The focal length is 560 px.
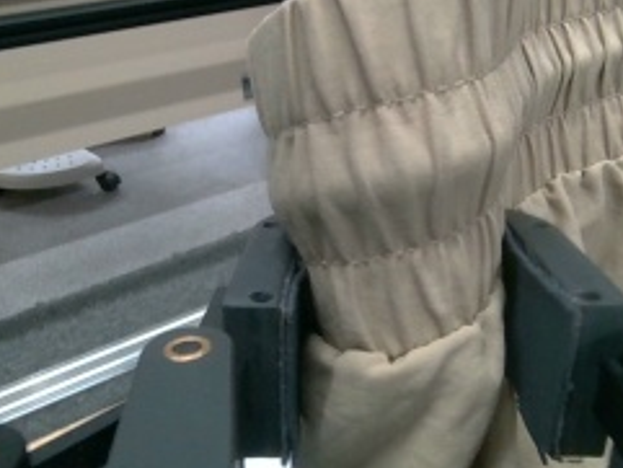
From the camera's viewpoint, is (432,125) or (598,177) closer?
(432,125)

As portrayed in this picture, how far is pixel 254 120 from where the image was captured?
2037 mm

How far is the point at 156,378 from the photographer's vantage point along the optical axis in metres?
0.064

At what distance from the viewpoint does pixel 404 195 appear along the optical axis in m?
0.075

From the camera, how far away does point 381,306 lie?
82 millimetres

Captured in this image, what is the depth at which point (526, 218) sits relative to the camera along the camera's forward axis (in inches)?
3.76

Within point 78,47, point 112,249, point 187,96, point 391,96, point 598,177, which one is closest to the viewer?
point 391,96

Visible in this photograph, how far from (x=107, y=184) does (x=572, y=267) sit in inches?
68.46

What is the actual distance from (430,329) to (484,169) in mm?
25

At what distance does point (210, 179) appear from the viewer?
1.745 m

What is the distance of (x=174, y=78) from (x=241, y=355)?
131.6 cm

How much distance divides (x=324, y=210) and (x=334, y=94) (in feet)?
0.052

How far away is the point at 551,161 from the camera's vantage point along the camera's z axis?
121 mm

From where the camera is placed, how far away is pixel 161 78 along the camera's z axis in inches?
50.68

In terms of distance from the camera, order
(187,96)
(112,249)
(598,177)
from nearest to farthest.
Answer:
(598,177)
(187,96)
(112,249)

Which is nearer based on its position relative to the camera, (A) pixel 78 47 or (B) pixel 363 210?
(B) pixel 363 210

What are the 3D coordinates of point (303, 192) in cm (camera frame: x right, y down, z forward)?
(-0.1, -0.6, 7.8)

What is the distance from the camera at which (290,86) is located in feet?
0.254

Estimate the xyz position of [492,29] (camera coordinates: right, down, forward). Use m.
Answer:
(0.026, -0.030, 0.079)

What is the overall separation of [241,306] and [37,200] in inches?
70.42

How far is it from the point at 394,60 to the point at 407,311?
0.036 metres

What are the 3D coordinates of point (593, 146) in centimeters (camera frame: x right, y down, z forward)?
(6.4, -2.0, 12.2)
